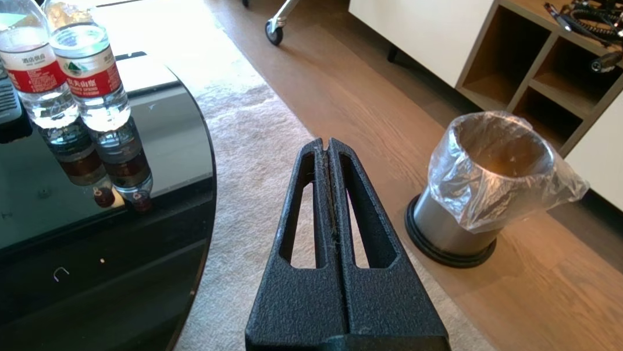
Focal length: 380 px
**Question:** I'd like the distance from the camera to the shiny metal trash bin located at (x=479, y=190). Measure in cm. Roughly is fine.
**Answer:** 71

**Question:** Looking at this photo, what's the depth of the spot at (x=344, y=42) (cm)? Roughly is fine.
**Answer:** 164

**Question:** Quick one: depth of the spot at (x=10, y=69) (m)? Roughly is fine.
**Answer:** 0.42

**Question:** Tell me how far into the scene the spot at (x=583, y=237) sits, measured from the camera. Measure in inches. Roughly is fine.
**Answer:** 40

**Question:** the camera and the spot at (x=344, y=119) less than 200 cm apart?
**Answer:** Yes

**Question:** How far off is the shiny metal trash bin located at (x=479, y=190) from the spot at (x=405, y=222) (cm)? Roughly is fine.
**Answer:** 31

